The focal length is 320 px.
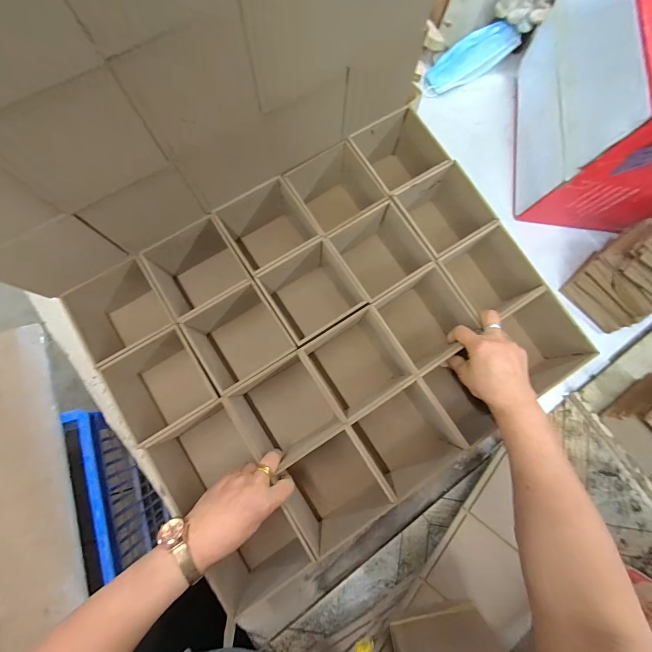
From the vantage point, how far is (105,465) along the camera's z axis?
0.764 m

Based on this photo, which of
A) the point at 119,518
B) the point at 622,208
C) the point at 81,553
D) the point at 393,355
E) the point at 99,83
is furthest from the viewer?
the point at 119,518

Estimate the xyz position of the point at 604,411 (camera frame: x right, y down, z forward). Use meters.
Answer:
(0.433, 0.132, 0.501)

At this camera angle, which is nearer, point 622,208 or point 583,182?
point 583,182

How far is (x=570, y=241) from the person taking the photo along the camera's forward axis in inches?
22.53

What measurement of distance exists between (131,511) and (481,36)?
1.301m

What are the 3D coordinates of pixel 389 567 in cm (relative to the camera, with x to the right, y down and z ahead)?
(9.3, 34.9, 46.7)

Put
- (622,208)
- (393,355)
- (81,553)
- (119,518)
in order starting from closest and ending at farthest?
1. (393,355)
2. (622,208)
3. (81,553)
4. (119,518)

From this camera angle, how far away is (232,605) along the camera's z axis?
0.374 m

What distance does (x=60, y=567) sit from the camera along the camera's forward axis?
2.274 feet

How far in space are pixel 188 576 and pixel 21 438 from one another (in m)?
0.721

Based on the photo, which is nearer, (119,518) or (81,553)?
(81,553)

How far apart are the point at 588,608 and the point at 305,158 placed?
22.16 inches

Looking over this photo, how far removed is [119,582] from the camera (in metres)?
0.300

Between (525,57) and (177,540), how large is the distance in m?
0.886

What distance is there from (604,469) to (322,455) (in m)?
0.446

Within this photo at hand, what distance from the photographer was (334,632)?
1.454 ft

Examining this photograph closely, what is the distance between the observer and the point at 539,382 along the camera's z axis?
1.537ft

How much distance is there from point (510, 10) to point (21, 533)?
1417 mm

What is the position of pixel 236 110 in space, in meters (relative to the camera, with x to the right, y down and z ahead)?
(-0.091, -0.219, 0.328)

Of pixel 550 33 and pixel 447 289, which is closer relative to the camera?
pixel 447 289

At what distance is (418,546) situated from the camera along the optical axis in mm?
473

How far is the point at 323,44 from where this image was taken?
0.327 meters
